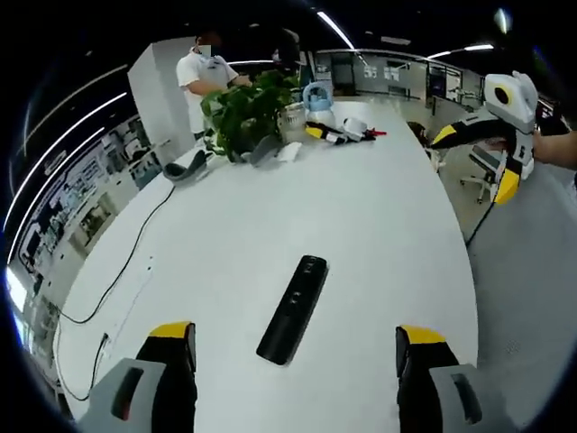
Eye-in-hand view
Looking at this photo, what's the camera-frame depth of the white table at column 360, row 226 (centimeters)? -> Along the camera's viewing axis, the white table at column 360, row 226 is 30.6 cm out.
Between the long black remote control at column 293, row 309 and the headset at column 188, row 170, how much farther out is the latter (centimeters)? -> Subtracting the depth of the long black remote control at column 293, row 309 from that of the headset at column 188, row 170 gives 30.5 cm.
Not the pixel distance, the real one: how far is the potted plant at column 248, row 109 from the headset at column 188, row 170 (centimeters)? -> From the potted plant at column 248, row 109 to the headset at column 188, row 170 it is 27.0 cm.
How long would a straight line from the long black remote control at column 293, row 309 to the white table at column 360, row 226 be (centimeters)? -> The long black remote control at column 293, row 309 and the white table at column 360, row 226 sit about 17.4 cm from each other.
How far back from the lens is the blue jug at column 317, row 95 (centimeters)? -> The range from the camera to the blue jug at column 317, row 95 is 56.4 cm.
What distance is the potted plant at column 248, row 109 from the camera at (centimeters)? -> The camera is separated from the potted plant at column 248, row 109 by 46.8 cm.
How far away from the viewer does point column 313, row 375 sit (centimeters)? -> The range from the camera to point column 313, row 375 is 16.6 cm.
